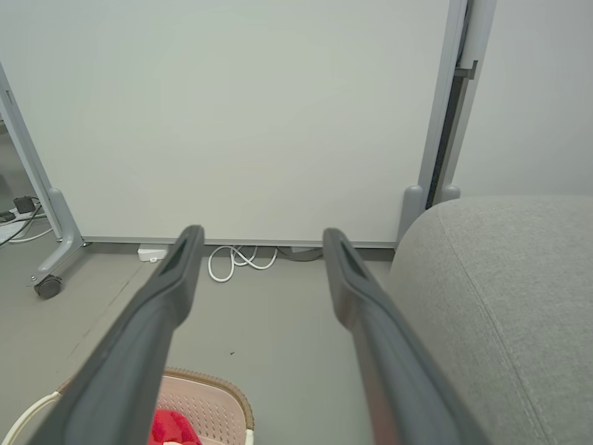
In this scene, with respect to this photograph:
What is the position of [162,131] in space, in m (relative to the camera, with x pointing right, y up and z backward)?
(-0.316, 0.215, -0.682)

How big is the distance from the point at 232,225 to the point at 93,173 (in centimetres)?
39.5

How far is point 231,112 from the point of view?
65.4 cm

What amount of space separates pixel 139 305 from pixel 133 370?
0.018 m

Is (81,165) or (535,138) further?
(81,165)

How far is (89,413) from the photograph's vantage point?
4.9 cm

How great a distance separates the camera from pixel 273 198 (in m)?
0.763

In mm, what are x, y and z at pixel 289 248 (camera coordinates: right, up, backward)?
(-23, -80, -920)

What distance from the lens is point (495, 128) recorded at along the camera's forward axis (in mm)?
651

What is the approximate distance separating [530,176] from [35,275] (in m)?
1.236

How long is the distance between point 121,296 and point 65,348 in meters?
0.168

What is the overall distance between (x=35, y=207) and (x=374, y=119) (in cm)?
139.3

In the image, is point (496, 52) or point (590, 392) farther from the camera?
point (496, 52)

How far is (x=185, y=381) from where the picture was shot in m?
0.418

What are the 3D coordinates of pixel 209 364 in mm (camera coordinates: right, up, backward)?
(-178, -291, -600)

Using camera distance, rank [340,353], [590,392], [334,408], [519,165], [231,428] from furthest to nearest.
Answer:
[519,165]
[340,353]
[334,408]
[231,428]
[590,392]

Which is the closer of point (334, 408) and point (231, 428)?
point (231, 428)

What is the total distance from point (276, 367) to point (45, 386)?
0.468 metres

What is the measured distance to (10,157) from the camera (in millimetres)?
1916

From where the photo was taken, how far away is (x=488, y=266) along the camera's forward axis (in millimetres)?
328

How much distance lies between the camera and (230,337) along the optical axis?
2.149ft

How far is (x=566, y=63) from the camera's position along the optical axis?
1.889 ft

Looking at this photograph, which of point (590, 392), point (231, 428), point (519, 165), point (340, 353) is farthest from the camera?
point (519, 165)
